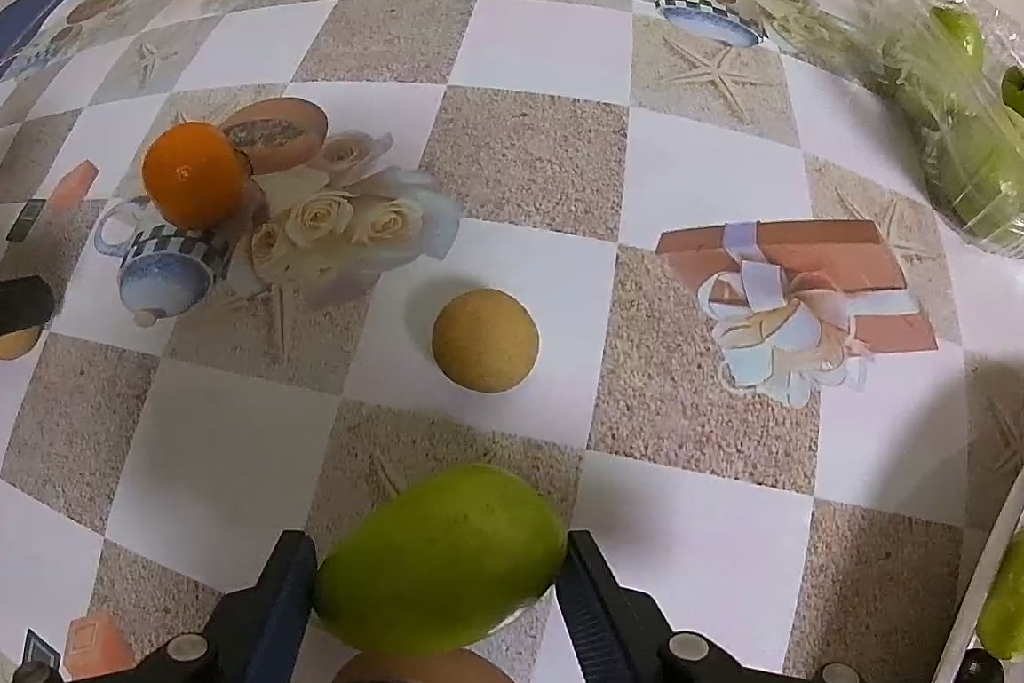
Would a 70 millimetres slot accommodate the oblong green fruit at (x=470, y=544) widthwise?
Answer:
yes
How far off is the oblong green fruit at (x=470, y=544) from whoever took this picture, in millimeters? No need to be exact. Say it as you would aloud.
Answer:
ninety-seven millimetres
